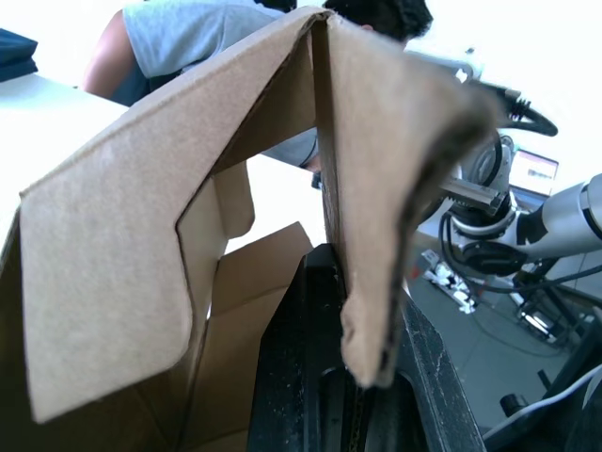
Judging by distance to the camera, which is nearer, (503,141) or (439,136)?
(439,136)

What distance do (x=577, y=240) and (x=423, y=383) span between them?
355mm

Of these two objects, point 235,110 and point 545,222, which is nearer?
point 235,110

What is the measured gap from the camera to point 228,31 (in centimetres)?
81.2

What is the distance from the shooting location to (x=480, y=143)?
0.152 feet

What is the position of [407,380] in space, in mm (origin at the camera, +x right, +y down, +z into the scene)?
(17, 26, 60)

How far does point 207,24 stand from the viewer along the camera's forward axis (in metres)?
0.811

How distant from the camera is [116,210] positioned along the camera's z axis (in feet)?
0.174

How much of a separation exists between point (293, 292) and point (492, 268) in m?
0.384

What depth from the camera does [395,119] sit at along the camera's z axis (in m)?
0.055

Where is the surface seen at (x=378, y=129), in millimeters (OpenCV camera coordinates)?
(12, -15, 60)

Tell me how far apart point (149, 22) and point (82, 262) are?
92.7 centimetres

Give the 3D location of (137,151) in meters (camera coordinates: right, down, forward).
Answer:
(-0.024, -0.010, 0.053)

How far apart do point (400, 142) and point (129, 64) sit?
3.090 ft

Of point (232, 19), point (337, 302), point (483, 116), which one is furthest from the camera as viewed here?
point (232, 19)

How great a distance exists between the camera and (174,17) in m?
0.807

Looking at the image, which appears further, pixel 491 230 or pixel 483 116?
pixel 491 230

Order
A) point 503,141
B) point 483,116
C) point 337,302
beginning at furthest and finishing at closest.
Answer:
point 503,141, point 337,302, point 483,116

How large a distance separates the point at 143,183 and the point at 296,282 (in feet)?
0.114

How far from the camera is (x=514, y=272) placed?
1.276ft

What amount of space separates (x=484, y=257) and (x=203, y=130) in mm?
399

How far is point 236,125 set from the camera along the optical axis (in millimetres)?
52

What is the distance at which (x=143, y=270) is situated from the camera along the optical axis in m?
0.053
